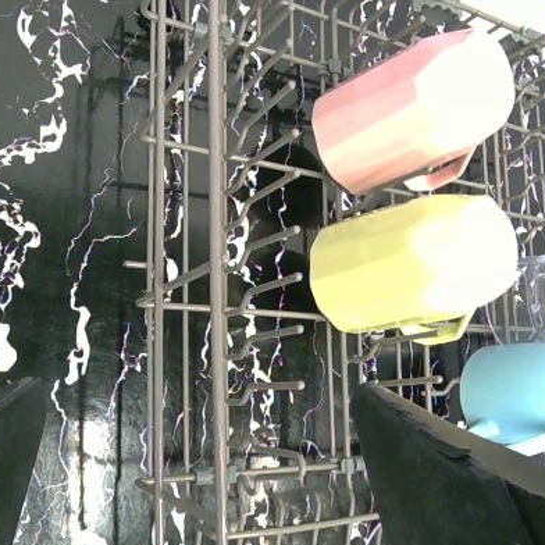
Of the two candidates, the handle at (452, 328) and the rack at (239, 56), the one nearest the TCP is the handle.
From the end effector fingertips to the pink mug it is 0.28 m.
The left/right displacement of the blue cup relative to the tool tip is 0.24 m to the right.
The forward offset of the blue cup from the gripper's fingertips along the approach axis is 0.13 m.
